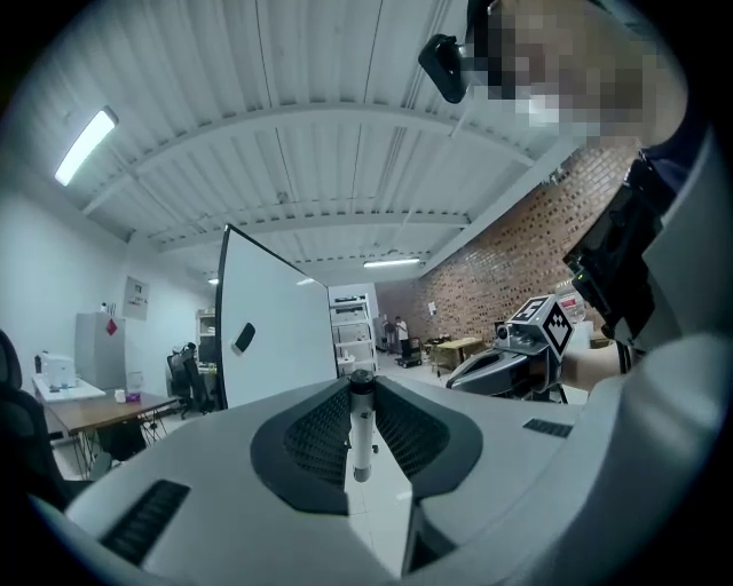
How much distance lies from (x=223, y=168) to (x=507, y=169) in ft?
11.520

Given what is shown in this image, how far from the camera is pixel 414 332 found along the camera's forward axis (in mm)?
4796

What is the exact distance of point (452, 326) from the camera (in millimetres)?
3526

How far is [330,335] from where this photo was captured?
62.26 inches

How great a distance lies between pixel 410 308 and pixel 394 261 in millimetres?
1803

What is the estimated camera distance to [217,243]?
2.229 meters

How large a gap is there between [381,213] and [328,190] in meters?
0.946

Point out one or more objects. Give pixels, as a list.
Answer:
- white marker (363, 427)

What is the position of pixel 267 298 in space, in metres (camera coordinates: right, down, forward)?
(-0.474, 0.046, 0.793)

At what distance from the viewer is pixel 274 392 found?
68.0cm

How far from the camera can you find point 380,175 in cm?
185.9

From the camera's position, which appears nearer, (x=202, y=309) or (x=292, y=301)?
(x=292, y=301)

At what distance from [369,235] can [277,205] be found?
66.61 inches

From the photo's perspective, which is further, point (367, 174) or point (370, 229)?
point (370, 229)

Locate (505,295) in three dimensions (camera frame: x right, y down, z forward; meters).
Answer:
(2.165, 0.106, 2.192)

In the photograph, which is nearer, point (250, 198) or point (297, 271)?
point (297, 271)

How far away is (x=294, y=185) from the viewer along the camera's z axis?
1.811 metres

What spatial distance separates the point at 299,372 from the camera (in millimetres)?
935
